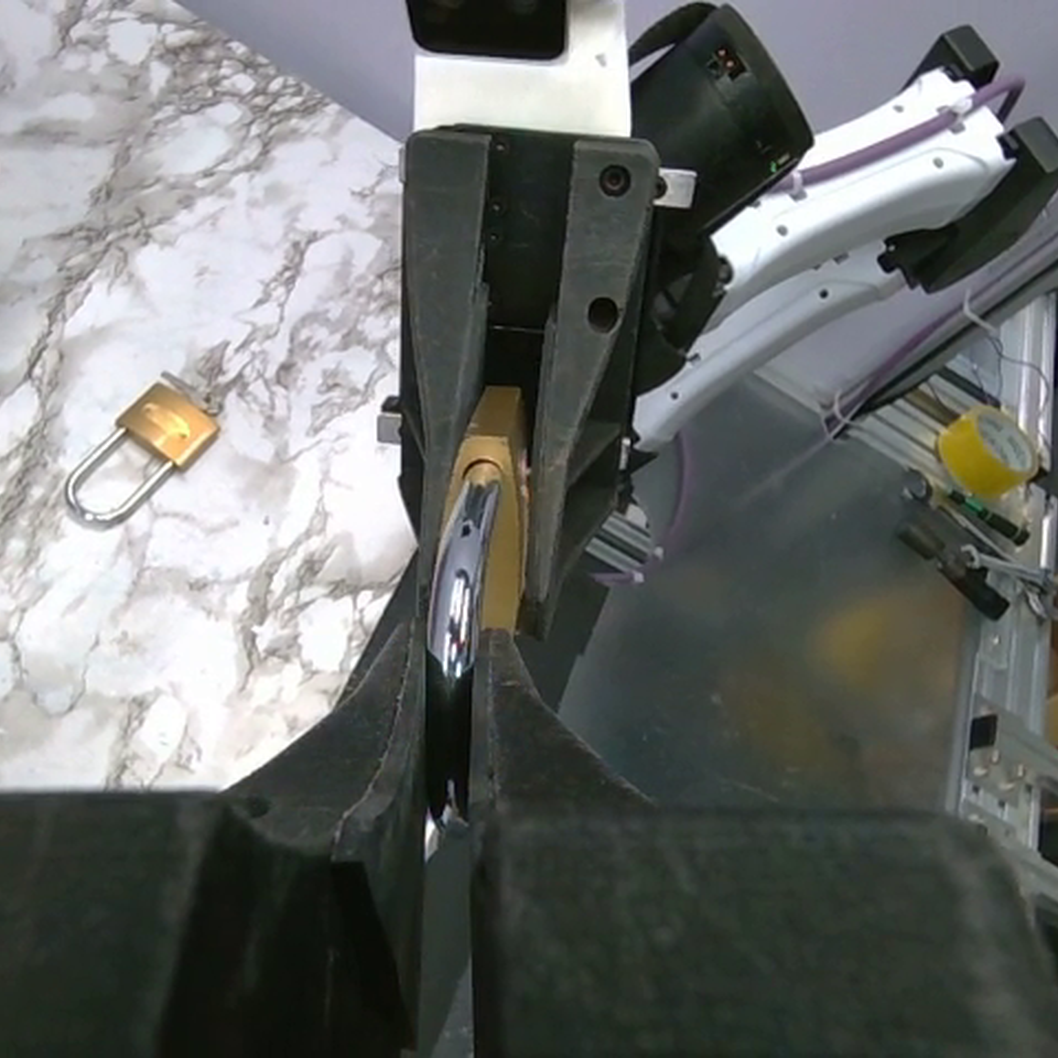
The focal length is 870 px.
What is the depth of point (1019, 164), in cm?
42.2
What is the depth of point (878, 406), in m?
0.86
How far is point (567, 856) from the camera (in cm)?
4.1
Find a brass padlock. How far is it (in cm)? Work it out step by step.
Location: (168, 419)
Endpoints: (78, 516), (195, 399)
Size in pixels = √((195 - 78)² + (516 - 399)²) = 165 px
True size ≈ 11.7 cm
Depth = focal length · true size / size in pixels = 870 · 11.7 / 165 = 61.7 cm
